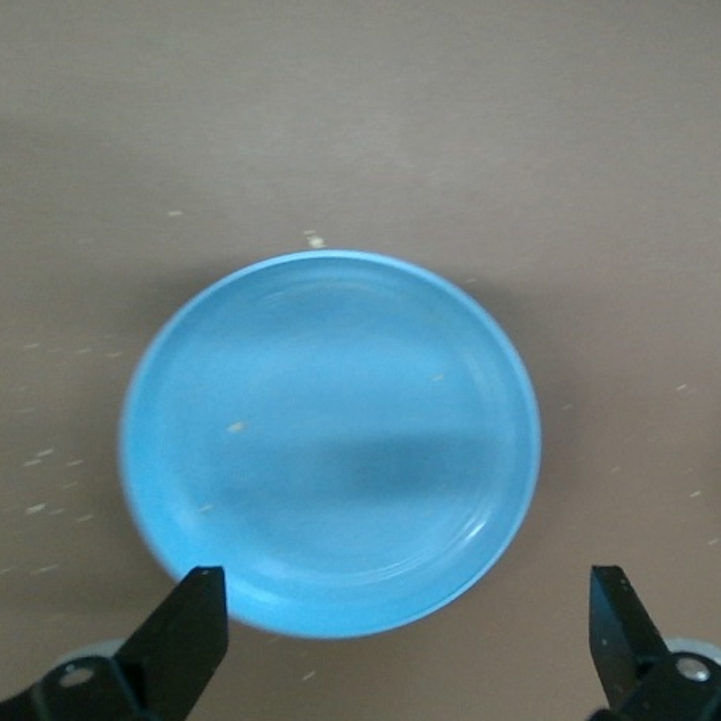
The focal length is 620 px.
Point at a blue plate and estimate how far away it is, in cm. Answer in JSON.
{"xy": [333, 419], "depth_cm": 31.5}
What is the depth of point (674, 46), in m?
0.309
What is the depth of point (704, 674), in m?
0.101
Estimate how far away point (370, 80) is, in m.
0.291
